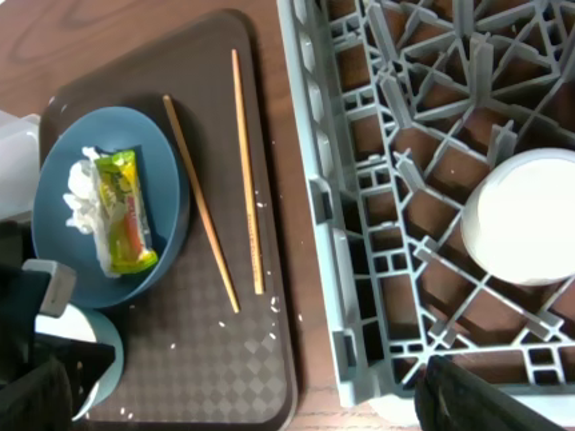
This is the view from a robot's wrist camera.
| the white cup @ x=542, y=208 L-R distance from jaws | 15 cm to the right |
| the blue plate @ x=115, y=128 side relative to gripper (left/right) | left |
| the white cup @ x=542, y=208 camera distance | 21 cm |
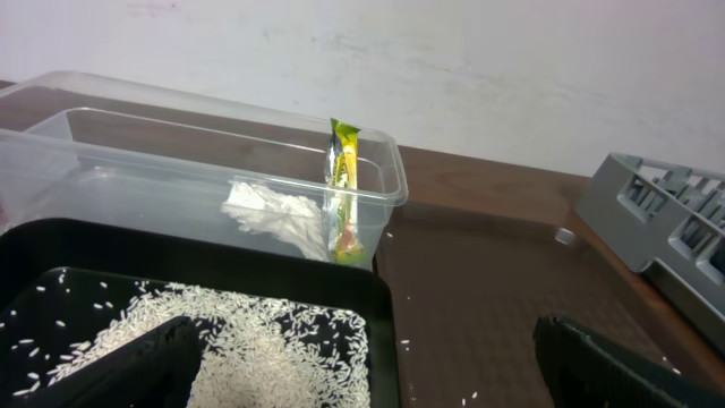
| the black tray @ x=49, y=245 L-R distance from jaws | 23 cm to the left |
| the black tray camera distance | 26 cm |
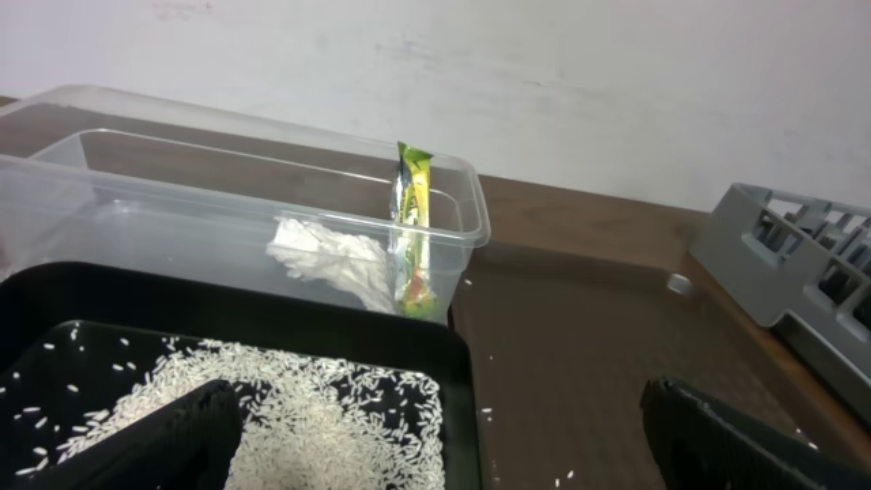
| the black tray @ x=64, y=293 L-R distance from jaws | 23 cm to the left |
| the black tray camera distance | 26 cm |
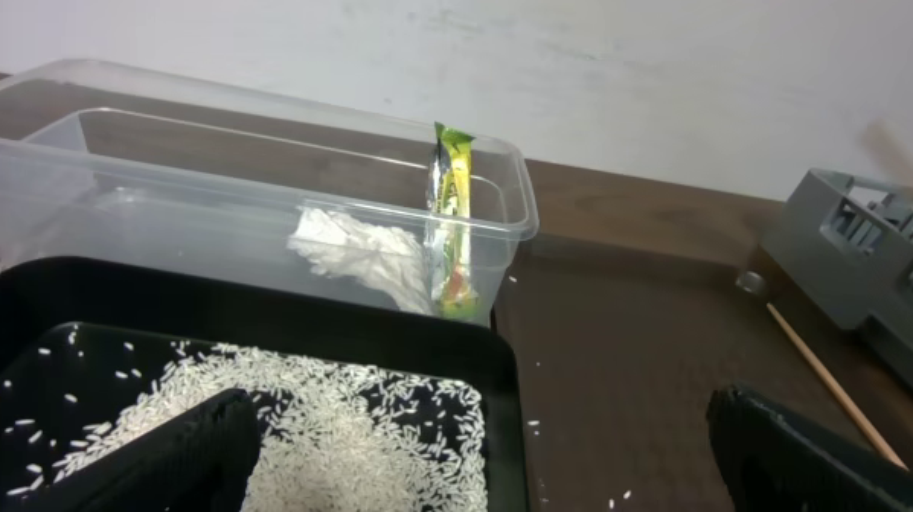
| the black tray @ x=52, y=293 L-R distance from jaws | 23 cm to the left |
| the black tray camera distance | 26 cm |
